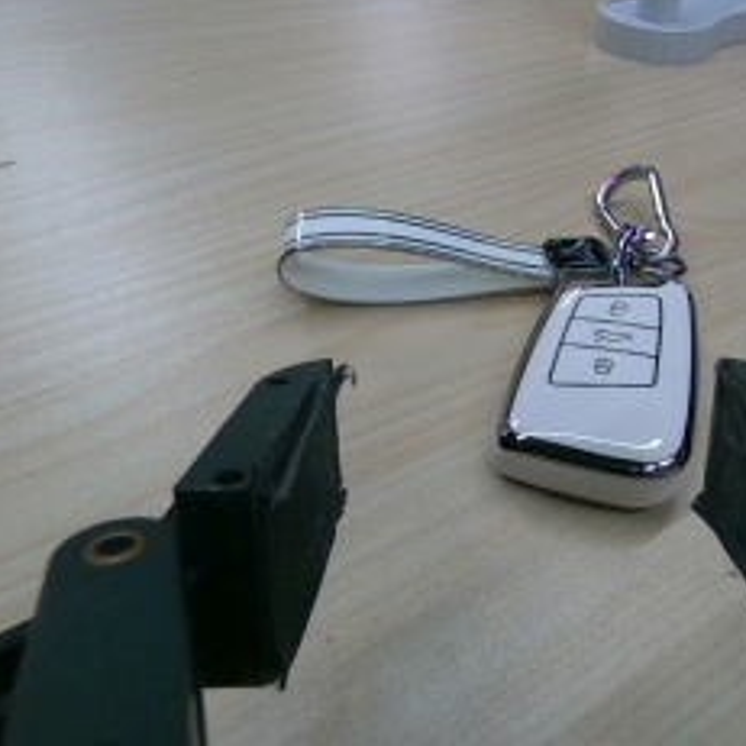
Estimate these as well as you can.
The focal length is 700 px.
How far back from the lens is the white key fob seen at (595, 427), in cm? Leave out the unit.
14.3

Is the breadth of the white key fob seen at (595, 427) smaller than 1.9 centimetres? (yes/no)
no

